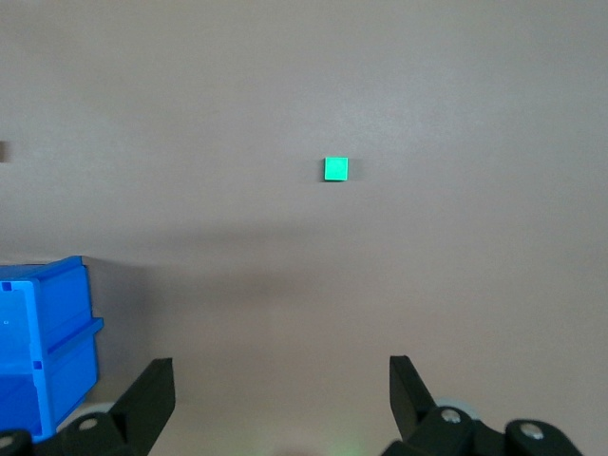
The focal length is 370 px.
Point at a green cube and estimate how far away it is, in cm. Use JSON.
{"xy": [336, 165], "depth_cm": 57.7}
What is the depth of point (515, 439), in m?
0.093
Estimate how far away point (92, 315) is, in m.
0.665
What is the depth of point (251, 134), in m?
0.601
